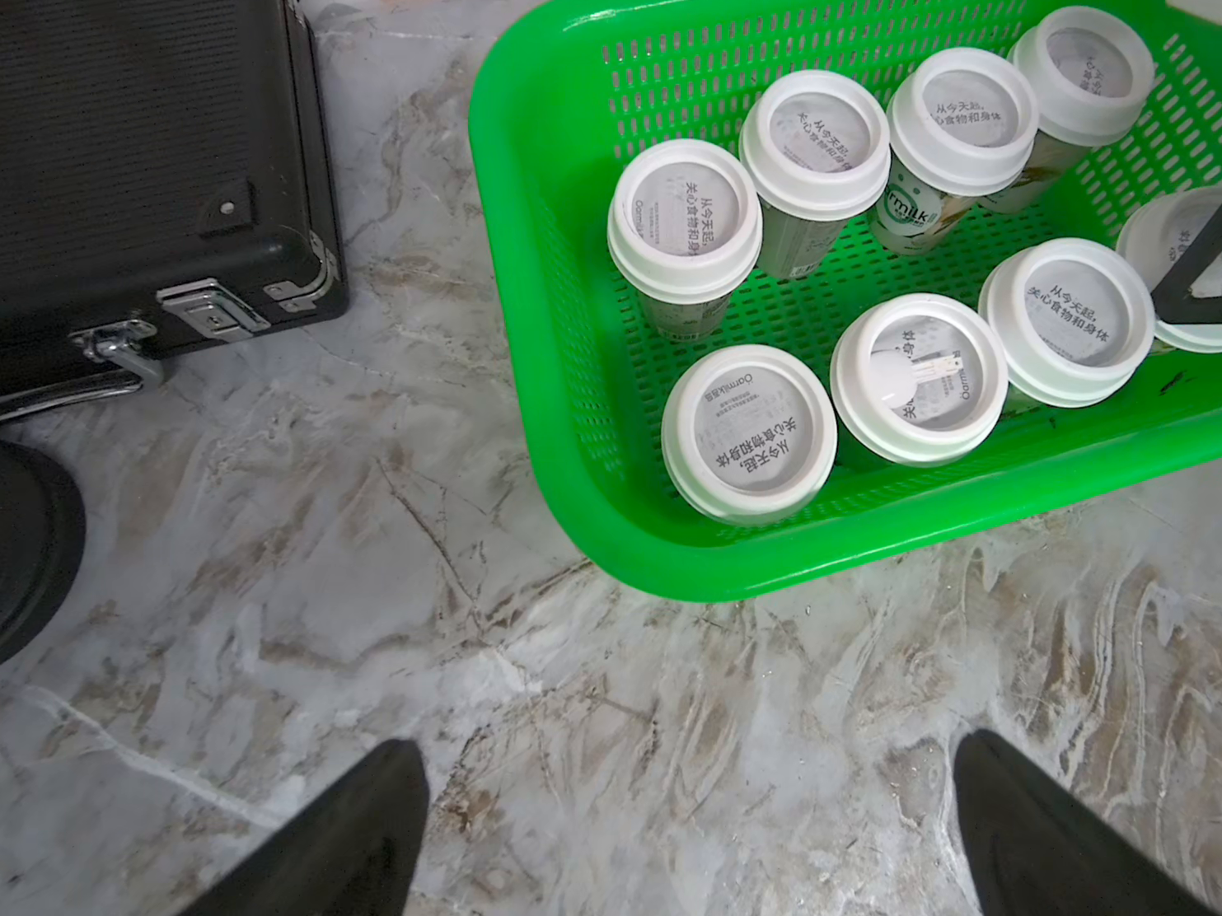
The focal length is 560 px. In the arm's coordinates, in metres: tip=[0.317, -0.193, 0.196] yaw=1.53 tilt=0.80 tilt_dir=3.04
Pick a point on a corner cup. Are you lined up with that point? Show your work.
Corner cup: pixel (1144, 251)
Going straight down, the gripper lands at: (664, 686)
Gap right in the image ~ 0.211 m
Gap up in the image ~ 0.175 m
Image right, in the arm's axes = (cos(yaw), sin(yaw)) = (cos(1.53), sin(1.53)) = (0.041, 0.999)
Image up, in the arm's axes = (-sin(yaw), cos(yaw)) = (-0.999, 0.041)
Move = gap right * image right + gap up * image up = 0.211 * (0.041, 0.999) + 0.175 * (-0.999, 0.041) = (-0.166, 0.218) m
Goal = tip + move = (0.317, -0.193) + (-0.166, 0.218) = (0.151, 0.025) m
Length of the move = sqrt((-0.166)**2 + 0.218**2) = 0.274 m
Lined up (within 0.02 m)? 0.274 >= 0.02, so no
